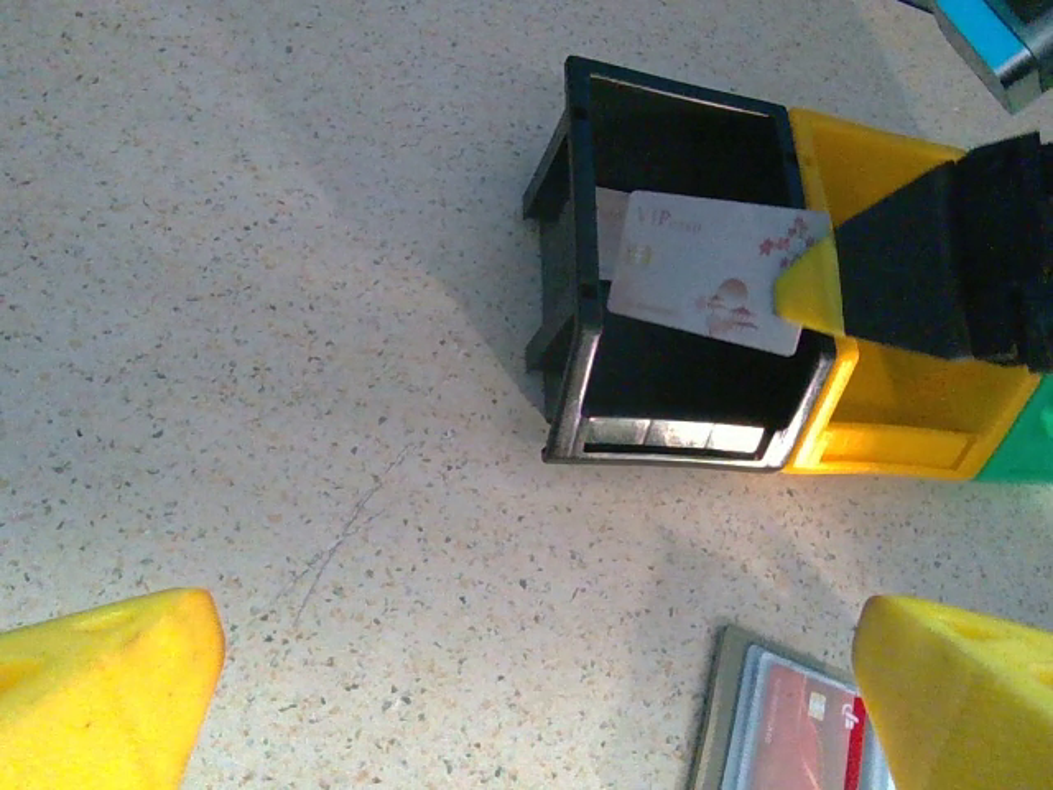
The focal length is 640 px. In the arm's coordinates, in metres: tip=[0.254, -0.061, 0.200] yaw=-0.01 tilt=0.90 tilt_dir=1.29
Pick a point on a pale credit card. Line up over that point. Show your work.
Pale credit card: at (700, 259)
Spot straight below the gripper: (392, 641)
Error right in the image ≈ 0.106 m
Error up in the image ≈ 0.151 m
Image right, in the arm's axes = (cos(yaw), sin(yaw)) = (cos(-0.01), sin(-0.01)) = (1.000, -0.010)
Image up, in the arm's axes = (-sin(yaw), cos(yaw)) = (0.010, 1.000)
Move = error right × image right + error up × image up = 0.106 × (1.000, -0.010) + 0.151 × (0.010, 1.000) = (0.108, 0.150) m
Target = tip + move = (0.254, -0.061) + (0.108, 0.150) = (0.362, 0.089) m
Length of the move = √(0.108² + 0.150²) = 0.185 m
Lined up already (within 0.02 m)? 0.185 ≥ 0.02, so no
